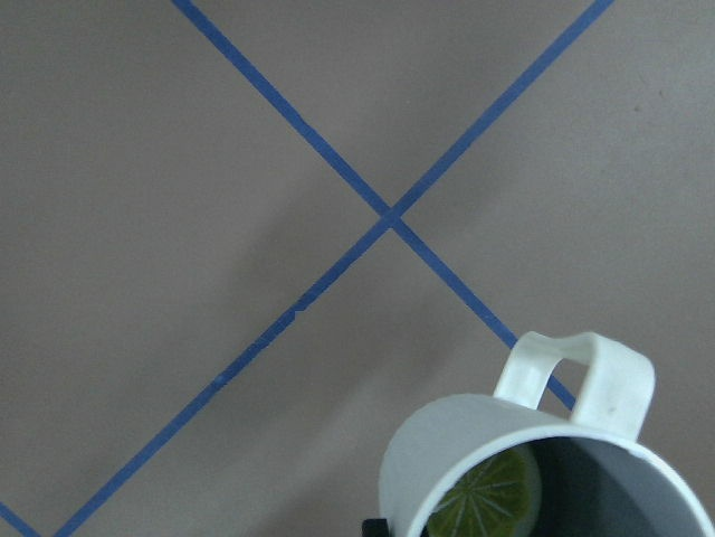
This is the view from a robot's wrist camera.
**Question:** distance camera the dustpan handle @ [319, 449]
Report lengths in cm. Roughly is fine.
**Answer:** I don't see any dustpan handle in this image.

